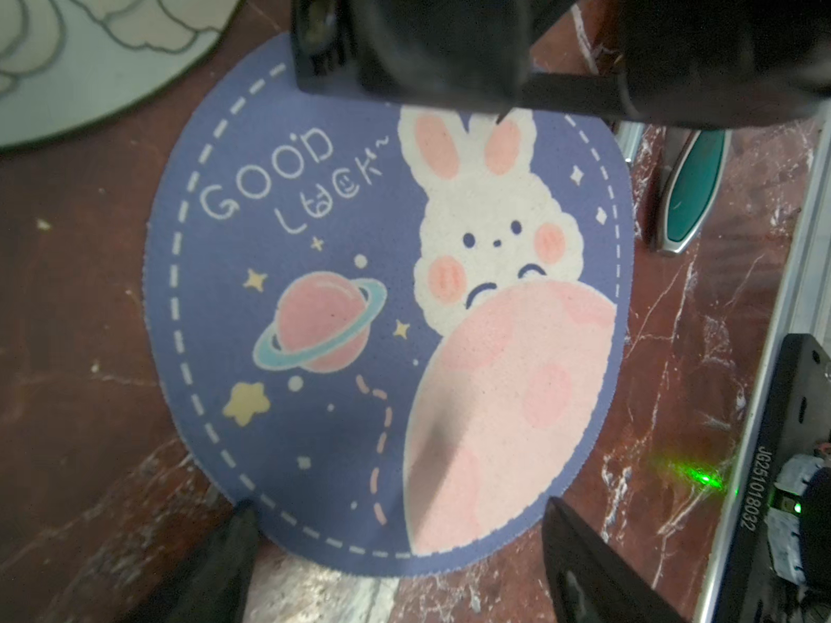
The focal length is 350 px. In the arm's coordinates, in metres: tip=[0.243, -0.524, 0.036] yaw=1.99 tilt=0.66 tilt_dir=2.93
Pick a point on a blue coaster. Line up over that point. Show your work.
Blue coaster: at (387, 256)
Going straight down, the gripper lands at: (376, 486)
Error right in the picture ~ 0.004 m
Error up in the picture ~ 0.068 m
Picture right, in the arm's axes = (cos(yaw), sin(yaw)) = (cos(1.99), sin(1.99)) = (-0.407, 0.913)
Picture up, in the arm's axes = (-sin(yaw), cos(yaw)) = (-0.913, -0.407)
Move = error right * picture right + error up * picture up = 0.004 * (-0.407, 0.913) + 0.068 * (-0.913, -0.407) = (-0.064, -0.024) m
Goal = tip + move = (0.243, -0.524) + (-0.064, -0.024) = (0.179, -0.548) m
Length of the move = sqrt((-0.064)**2 + (-0.024)**2) = 0.068 m
Already lined up (within 0.02 m)? 0.068 >= 0.02, so no
